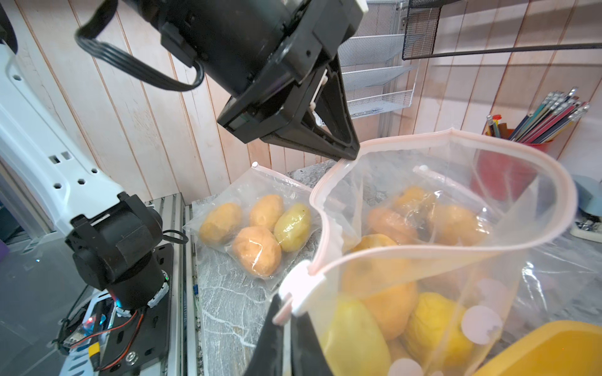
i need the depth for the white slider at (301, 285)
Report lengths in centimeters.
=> The white slider at (301, 285) sits about 8.2 cm away.
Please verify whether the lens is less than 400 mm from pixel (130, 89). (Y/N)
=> N
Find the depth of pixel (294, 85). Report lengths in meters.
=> Roughly 0.116 m.
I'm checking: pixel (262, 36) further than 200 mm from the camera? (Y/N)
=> N
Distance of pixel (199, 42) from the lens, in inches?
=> Depth: 4.2 in.
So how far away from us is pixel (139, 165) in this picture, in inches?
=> The camera is 21.4 in from pixel (139, 165).
